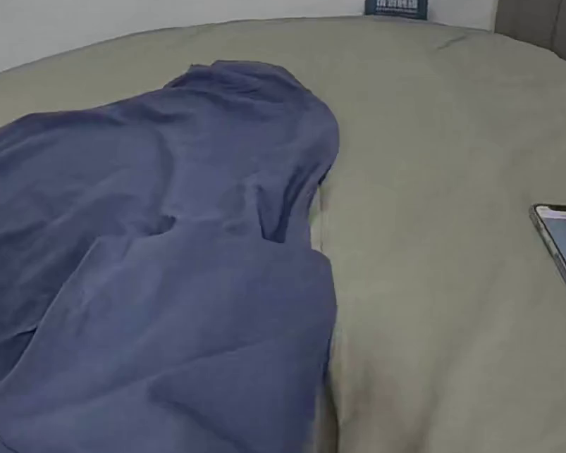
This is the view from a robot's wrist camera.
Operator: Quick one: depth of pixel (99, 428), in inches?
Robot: 6.3 inches.
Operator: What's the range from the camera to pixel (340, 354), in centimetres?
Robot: 20.5 centimetres.
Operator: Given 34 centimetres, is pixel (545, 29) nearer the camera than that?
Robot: Nope.
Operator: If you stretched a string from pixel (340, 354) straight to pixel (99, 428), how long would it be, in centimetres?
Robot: 13.0 centimetres.
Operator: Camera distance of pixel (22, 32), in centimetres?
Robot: 101.0 centimetres.
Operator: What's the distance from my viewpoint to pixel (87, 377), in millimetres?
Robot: 181 millimetres.
